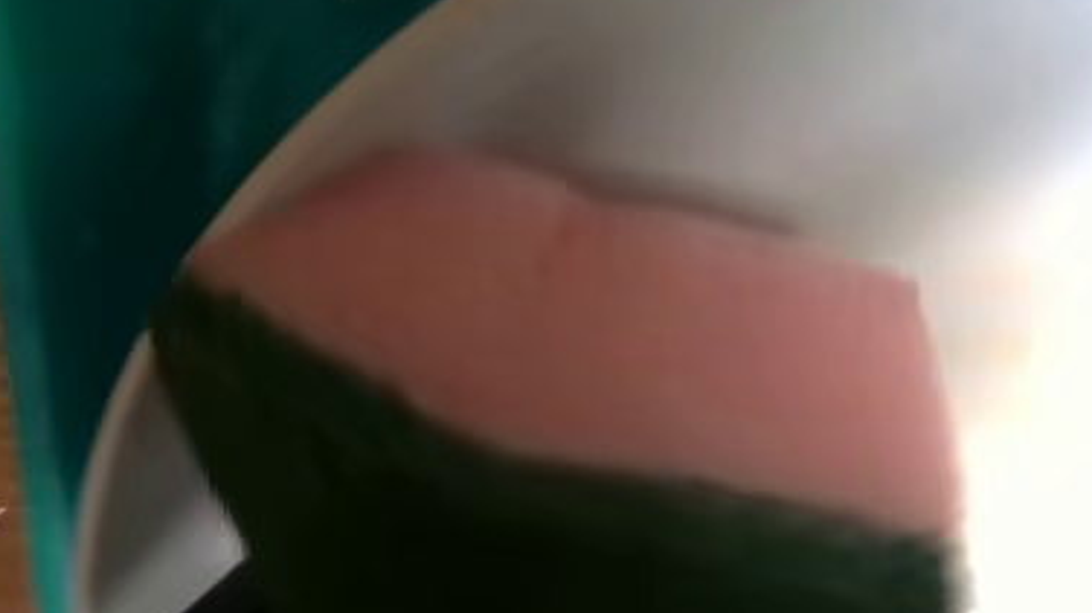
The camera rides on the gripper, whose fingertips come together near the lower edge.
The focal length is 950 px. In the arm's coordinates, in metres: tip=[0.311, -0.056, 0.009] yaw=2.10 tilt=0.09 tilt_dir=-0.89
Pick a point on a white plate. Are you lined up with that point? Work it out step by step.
White plate: pixel (974, 27)
Going straight down, the gripper lands at: (466, 606)
Error right in the image ≈ 0.042 m
Error up in the image ≈ 0.056 m
Image right, in the arm's axes = (cos(yaw), sin(yaw)) = (cos(2.10), sin(2.10)) = (-0.505, 0.863)
Image up, in the arm's axes = (-sin(yaw), cos(yaw)) = (-0.863, -0.505)
Move = error right * image right + error up * image up = 0.042 * (-0.505, 0.863) + 0.056 * (-0.863, -0.505) = (-0.070, 0.008) m
Goal = tip + move = (0.311, -0.056) + (-0.070, 0.008) = (0.241, -0.048) m
Distance to move = sqrt((-0.070)^2 + 0.008^2) = 0.070 m
Lined up (within 0.02 m)? 0.070 >= 0.02, so no
